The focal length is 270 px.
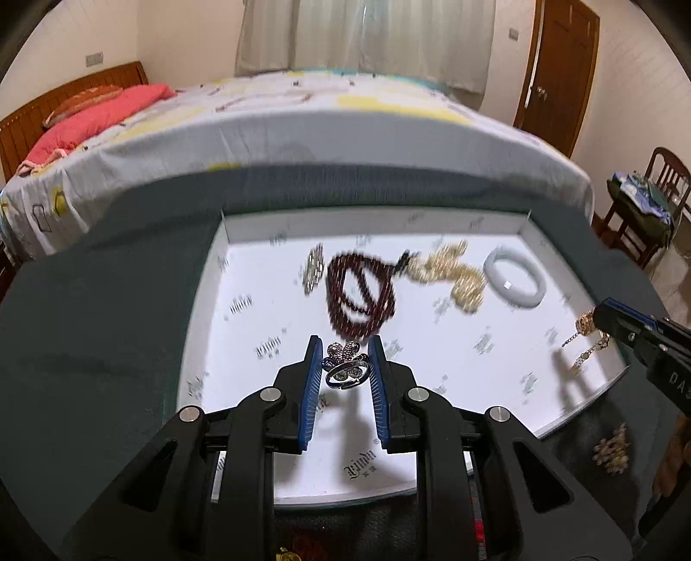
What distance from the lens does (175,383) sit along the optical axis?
0.361 ft

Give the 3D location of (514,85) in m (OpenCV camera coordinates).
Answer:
(1.271, -1.455, 1.295)

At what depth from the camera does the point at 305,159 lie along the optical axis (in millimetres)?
398

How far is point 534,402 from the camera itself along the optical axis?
0.446 ft

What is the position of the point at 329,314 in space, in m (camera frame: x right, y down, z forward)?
(-0.011, 0.024, 0.181)

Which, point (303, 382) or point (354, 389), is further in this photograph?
point (354, 389)

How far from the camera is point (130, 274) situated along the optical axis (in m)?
0.195

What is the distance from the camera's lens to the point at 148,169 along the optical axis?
14.87 inches

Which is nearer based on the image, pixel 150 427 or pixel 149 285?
pixel 150 427

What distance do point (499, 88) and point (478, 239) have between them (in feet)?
6.562

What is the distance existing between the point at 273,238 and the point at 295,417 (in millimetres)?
183

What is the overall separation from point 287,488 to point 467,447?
0.095 metres

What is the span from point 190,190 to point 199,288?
248 mm

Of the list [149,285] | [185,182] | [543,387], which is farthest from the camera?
[185,182]

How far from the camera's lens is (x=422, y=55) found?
1.171 metres

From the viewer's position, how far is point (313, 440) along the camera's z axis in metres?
0.123

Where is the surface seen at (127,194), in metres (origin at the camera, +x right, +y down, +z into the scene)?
(-0.386, -0.149, 0.335)

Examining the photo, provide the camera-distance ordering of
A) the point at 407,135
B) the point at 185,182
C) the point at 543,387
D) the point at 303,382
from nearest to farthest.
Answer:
the point at 303,382 → the point at 543,387 → the point at 185,182 → the point at 407,135

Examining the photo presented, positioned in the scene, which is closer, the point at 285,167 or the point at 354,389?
the point at 354,389

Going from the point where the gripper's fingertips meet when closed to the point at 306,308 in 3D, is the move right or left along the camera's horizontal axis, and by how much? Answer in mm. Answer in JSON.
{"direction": "left", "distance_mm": 27}

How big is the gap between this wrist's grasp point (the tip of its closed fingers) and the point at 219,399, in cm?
8.3

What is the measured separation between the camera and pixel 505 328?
0.179 m

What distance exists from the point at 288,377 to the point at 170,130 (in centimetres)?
51.3

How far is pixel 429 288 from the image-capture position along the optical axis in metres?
0.203

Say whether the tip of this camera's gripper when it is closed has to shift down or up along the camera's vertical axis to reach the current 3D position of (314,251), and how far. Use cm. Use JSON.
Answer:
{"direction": "up", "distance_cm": 5.7}

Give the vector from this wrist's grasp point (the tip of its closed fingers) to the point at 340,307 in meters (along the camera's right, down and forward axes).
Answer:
(-0.003, -0.015, 0.051)

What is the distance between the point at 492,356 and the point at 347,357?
0.371 ft
